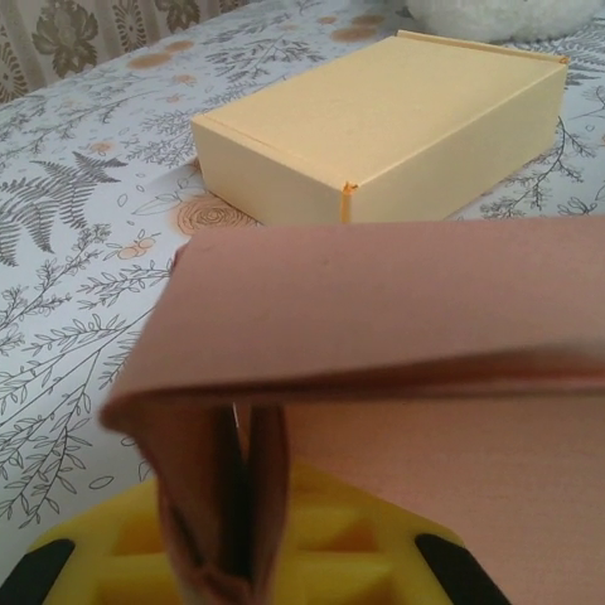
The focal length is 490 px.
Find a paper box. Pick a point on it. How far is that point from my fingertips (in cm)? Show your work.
Where the fingertips would meet: at (244, 482), depth ≈ 9.4 cm
Paper box: at (402, 129), depth ≈ 20.4 cm
Forward = object depth − fingertip depth = 20.4 − 9.4 = 11.0 cm
Right of the fingertips ≈ 6.8 cm
Down from the fingertips ≈ -10.7 cm
Distance = √(forward² + right² + down²) = √(11.0² + 6.8² + (-10.7)²) = 16.8 cm
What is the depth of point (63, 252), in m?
0.240
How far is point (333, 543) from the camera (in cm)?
7.2
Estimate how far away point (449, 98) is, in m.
0.218
